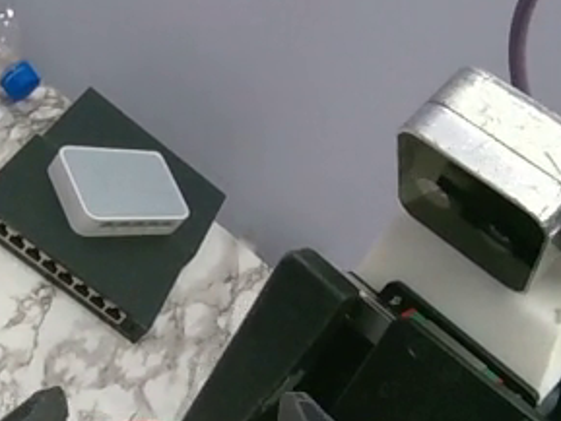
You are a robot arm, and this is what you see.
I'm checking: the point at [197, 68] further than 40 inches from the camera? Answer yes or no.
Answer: no
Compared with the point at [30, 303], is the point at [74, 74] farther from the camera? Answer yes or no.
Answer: yes
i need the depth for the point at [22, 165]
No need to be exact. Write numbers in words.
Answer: twenty-three inches
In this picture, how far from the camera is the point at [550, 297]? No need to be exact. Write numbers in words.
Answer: eight inches
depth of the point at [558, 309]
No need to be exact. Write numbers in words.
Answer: eight inches
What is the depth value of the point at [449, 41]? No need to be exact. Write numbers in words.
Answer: twenty-five inches
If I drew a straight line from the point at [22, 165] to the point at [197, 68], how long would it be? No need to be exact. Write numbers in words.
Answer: seven inches
